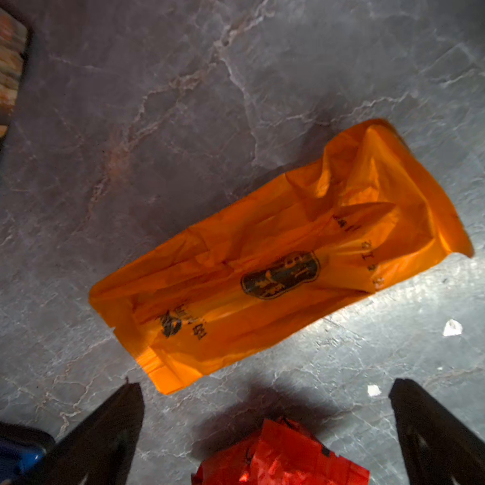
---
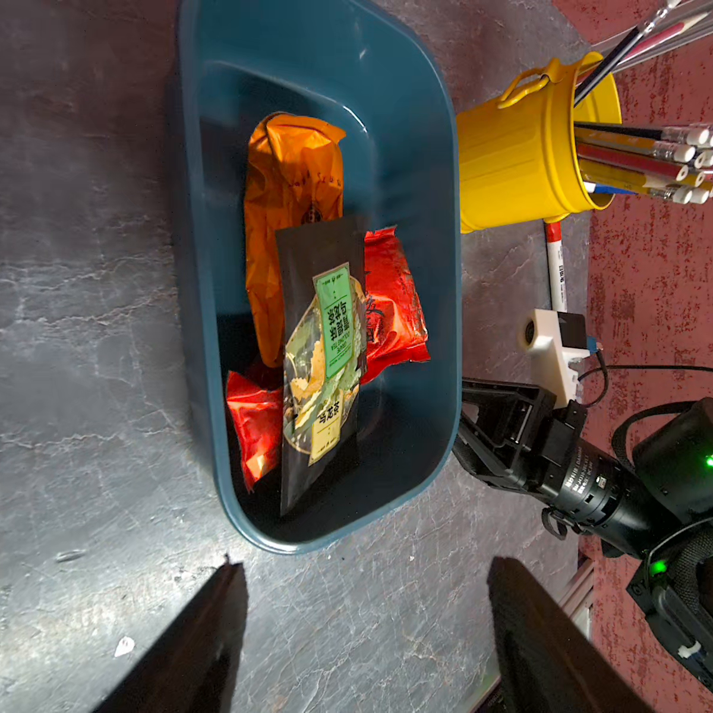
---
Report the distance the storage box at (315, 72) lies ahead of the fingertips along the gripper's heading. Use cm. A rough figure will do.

22 cm

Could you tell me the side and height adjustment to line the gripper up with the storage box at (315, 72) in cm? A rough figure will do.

left 3 cm and up 12 cm

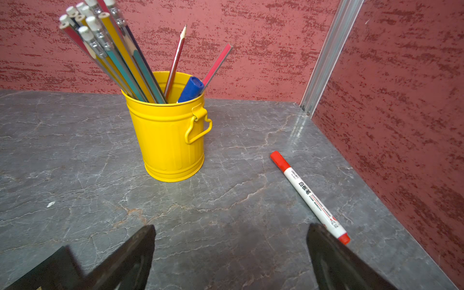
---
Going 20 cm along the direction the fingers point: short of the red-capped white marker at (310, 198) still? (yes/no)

no

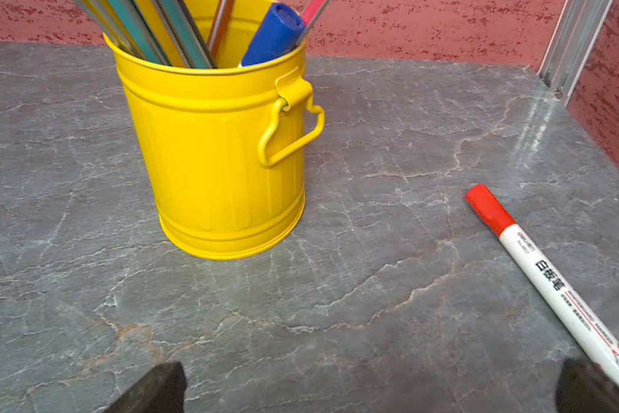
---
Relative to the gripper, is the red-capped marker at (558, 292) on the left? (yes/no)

no

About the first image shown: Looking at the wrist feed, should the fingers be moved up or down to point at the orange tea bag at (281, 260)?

up

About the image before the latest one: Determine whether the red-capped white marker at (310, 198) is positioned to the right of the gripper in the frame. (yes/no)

yes

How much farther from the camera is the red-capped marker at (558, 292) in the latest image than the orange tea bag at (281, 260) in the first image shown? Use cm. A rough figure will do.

13 cm

